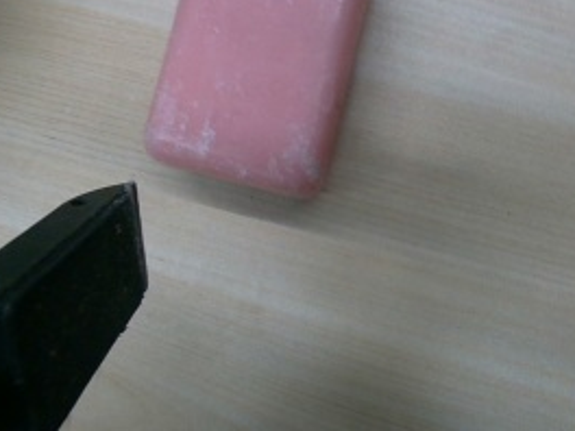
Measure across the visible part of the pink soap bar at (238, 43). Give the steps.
Real size ≈ 5.2 cm
Opposite edges: (173, 27), (351, 72)
Size in pixels = √((351 − 173)² + (72 − 27)²) = 184 px
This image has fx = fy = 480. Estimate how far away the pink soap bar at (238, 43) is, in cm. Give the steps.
Distance from the camera = focal length × real size / size in pixels = 480 × 5.2 / 184 = 13.6 cm
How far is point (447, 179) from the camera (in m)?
0.155
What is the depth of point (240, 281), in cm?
16.0
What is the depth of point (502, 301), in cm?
15.2
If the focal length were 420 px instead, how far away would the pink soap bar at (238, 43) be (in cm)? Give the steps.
Distance from the camera = focal length × real size / size in pixels = 420 × 5.2 / 184 = 11.9 cm
